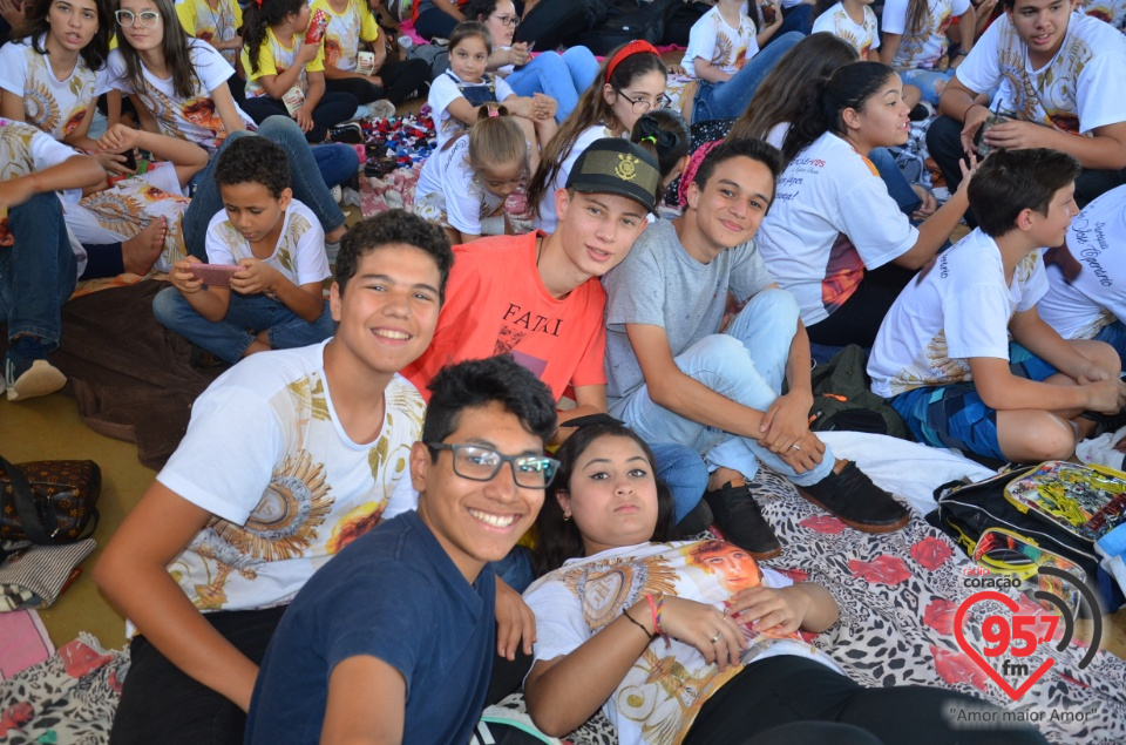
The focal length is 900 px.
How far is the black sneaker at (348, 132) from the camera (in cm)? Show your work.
Edges: (329, 133), (363, 134)
Real span parallel to the image plane ~ 19.8 cm
Span in pixels = sqrt((363 - 329)**2 + (134 - 133)**2) = 34 px
Depth = focal length * real span / span in pixels = 900 * 19.8 / 34 = 524.1 cm
